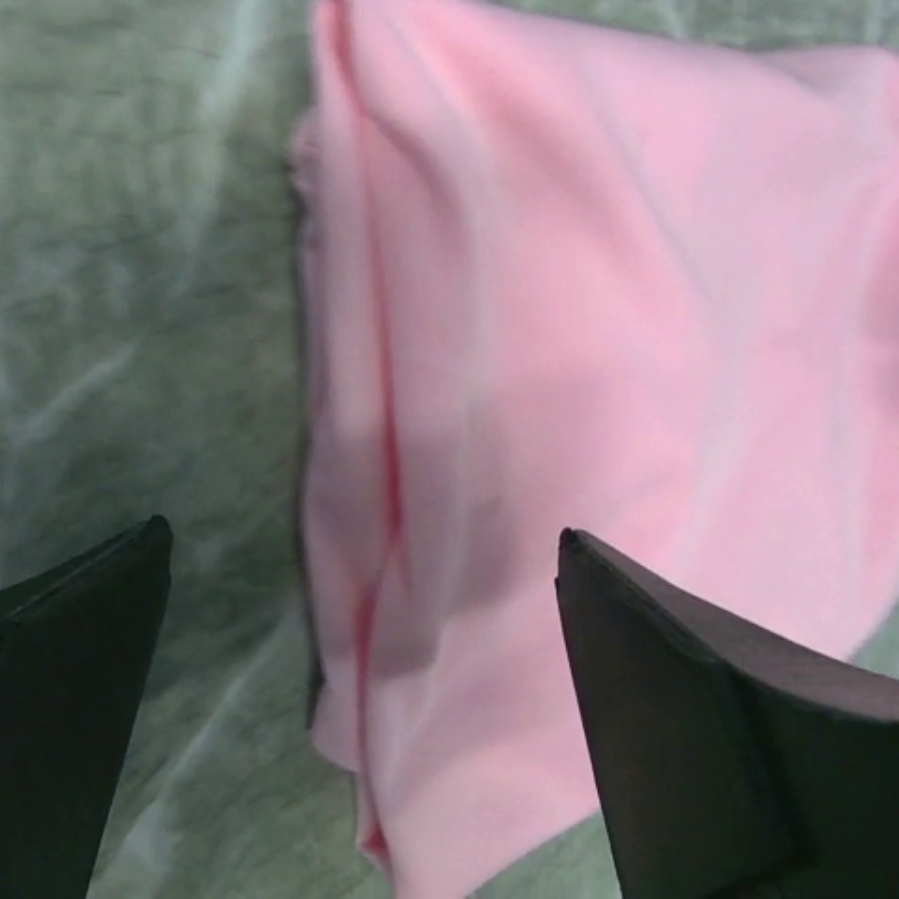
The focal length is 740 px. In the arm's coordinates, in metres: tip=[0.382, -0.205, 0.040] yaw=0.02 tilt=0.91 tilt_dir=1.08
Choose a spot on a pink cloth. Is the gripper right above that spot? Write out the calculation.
Pink cloth: at (635, 298)
Going straight down, the gripper lands at: (340, 533)
Offset right in the image ≈ 0.070 m
Offset up in the image ≈ 0.051 m
Image right, in the arm's axes = (cos(yaw), sin(yaw)) = (cos(0.02), sin(0.02)) = (1.000, 0.020)
Image up, in the arm's axes = (-sin(yaw), cos(yaw)) = (-0.020, 1.000)
Move = offset right * image right + offset up * image up = 0.070 * (1.000, 0.020) + 0.051 * (-0.020, 1.000) = (0.069, 0.052) m
New position = tip + move = (0.382, -0.205) + (0.069, 0.052) = (0.451, -0.153) m
Distance to move = sqrt(0.069^2 + 0.052^2) = 0.086 m
Lined up (within 0.02 m)? 0.086 >= 0.02, so no
